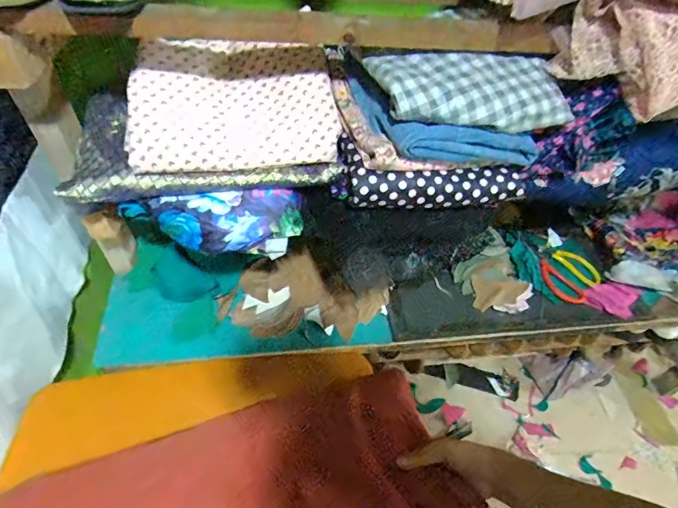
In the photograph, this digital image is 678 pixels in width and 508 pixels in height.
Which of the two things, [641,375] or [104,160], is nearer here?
[104,160]

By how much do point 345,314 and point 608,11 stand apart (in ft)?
1.874

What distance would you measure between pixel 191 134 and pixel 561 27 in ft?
1.466

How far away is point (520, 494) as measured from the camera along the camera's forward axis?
435mm

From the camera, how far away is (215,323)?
767 mm

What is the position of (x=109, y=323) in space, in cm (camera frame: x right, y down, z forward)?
(-40.3, 12.1, 73.8)

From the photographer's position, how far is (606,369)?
1.346 metres

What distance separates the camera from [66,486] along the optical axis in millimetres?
401

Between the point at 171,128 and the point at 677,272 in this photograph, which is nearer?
the point at 171,128

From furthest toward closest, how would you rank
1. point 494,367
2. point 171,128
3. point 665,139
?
point 494,367 → point 665,139 → point 171,128

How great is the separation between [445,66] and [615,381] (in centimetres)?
131.4

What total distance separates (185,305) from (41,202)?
28.0cm

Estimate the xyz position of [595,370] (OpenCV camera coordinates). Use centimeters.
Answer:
(81.2, 36.8, 133.1)

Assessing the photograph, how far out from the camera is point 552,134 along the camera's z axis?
1.798 ft

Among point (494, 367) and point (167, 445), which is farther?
point (494, 367)

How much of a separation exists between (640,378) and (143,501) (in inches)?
64.38

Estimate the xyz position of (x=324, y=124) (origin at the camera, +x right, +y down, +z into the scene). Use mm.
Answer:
(-18, -163, 527)

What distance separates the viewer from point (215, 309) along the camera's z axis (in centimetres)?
76.9

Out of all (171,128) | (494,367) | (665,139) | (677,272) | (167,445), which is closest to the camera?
(167,445)

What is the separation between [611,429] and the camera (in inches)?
49.33

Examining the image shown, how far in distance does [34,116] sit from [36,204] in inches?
6.83

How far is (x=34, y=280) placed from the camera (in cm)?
61.2

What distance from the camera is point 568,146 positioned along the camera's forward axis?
56.2cm
